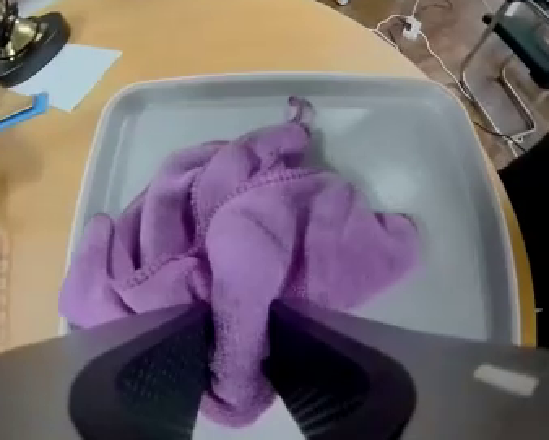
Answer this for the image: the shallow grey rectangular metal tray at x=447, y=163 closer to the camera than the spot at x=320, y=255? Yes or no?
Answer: No.
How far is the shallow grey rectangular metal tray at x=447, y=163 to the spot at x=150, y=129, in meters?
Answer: 0.21 m.
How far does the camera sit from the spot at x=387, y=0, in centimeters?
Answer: 134 cm.
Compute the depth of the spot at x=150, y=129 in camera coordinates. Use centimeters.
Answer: 15 cm.
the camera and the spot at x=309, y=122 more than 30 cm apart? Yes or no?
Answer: No.
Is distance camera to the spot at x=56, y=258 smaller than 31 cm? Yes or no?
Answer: Yes.
